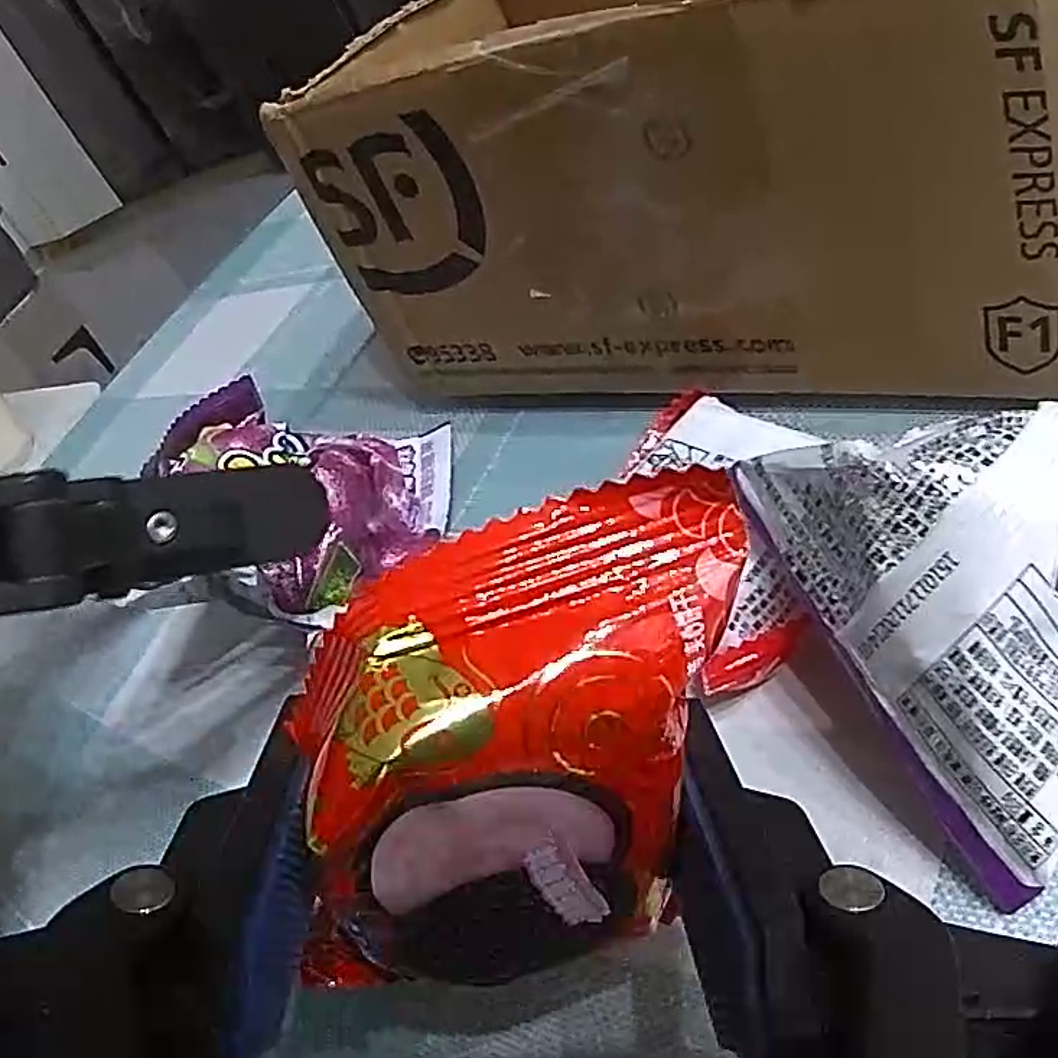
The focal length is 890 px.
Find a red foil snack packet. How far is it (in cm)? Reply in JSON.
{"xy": [487, 716], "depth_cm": 9.6}
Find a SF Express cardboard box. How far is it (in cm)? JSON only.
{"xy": [622, 162], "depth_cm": 17.6}
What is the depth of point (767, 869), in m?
0.082
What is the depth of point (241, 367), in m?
0.367
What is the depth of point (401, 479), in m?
0.236
